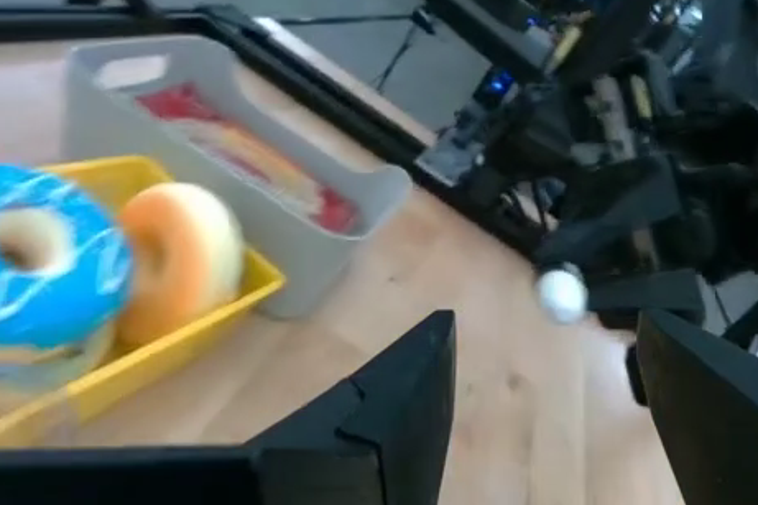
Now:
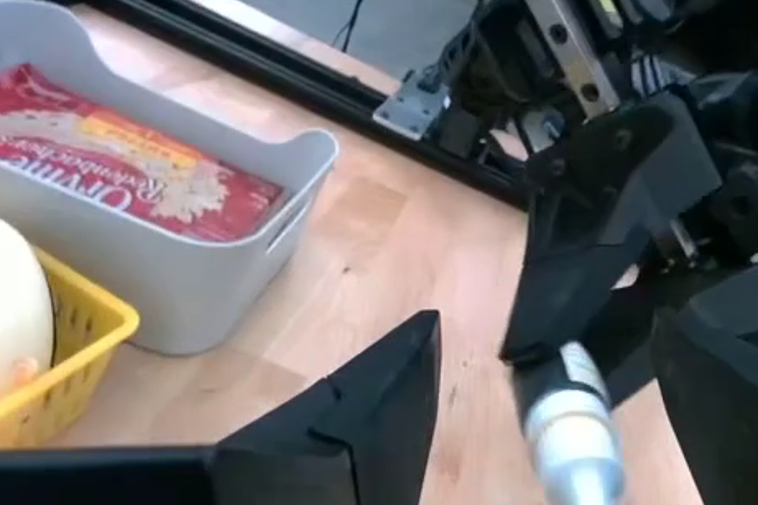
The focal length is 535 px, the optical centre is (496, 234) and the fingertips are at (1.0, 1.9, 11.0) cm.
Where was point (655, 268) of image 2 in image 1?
[631, 268]
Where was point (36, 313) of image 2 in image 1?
[234, 259]
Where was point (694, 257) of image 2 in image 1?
[657, 263]
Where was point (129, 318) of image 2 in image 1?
[277, 278]
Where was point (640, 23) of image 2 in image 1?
[660, 117]
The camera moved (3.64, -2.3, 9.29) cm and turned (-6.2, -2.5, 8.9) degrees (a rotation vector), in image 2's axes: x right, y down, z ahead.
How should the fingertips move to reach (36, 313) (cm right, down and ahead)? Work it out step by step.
Match in image 1: (234, 259)
Lens distortion: small
Without the rotation = (234, 259) rotated by (6.2, 2.5, -8.9) degrees = (265, 239)
Disparity in x = 265 - 36 = 229 px
Pixels from centre = 265 - 496 = -231 px
Depth = (focal length × move right - pixels from centre × move ahead) / disparity = (535 × 3.64 - (-231) × 9.29) / 229 = (1947.4 - (-2145.99)) / 229 = 4093.39 / 229 = 17.9 cm
Right of the camera ≈ -15.6 cm
Down from the camera ≈ 2.7 cm
From the fingertips = (right, down, depth) - fingertips = (-15.6, 2.7, 17.9) - (1.0, 1.9, 11.0) = (-16.6, 0.8, 6.9) cm
If I closed now, would that point be between the fingertips? no
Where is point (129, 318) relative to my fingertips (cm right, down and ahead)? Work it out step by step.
Match in image 1: (277, 278)
Lens distortion: small
Without the rotation = (277, 278) rotated by (6.2, 2.5, -8.9) degrees = (310, 251)
Disparity in x = 310 - 129 = 181 px
Pixels from centre = 310 - 496 = -186 px
Depth = (focal length × move right - pixels from centre × move ahead) / disparity = (535 × 3.64 - (-186) × 9.29) / 181 = (1947.4 - (-1727.94)) / 181 = 3675.34 / 181 = 20.3 cm
Right of the camera ≈ -14.1 cm
Down from the camera ≈ 3.2 cm
From the fingertips = (right, down, depth) - fingertips = (-14.1, 3.2, 20.3) - (1.0, 1.9, 11.0) = (-15.1, 1.3, 9.3) cm
If I closed now, would that point be between the fingertips? no
